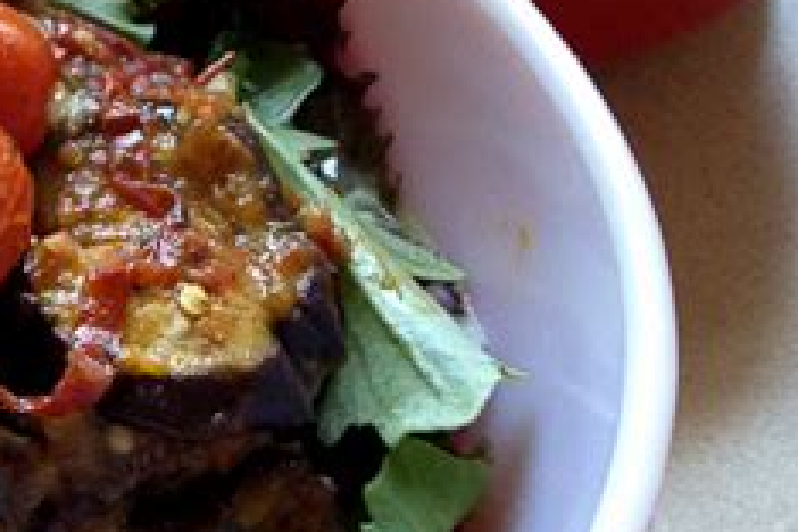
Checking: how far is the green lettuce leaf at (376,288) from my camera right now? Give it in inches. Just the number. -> 13.4
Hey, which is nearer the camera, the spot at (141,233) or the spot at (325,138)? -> spot at (141,233)
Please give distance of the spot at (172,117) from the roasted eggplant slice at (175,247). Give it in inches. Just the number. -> 0.8
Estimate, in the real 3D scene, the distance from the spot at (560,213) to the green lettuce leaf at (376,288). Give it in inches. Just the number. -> 0.9
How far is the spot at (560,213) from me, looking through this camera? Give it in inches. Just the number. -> 13.4
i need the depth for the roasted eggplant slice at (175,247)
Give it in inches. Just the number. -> 12.7
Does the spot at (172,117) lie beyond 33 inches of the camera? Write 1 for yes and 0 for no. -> 0
